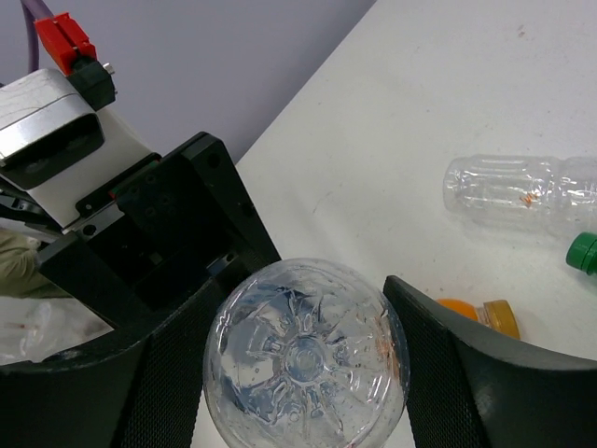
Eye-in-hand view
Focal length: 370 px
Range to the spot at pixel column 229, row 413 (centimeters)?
Measured from the camera, the spot at pixel column 229, row 413 is 10.9 cm away.

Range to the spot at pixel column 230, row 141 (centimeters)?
Measured from the camera, the spot at pixel column 230, row 141 is 77.2 cm away.

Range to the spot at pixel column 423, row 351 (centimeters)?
Measured from the camera, the spot at pixel column 423, row 351 is 9.6 cm away.

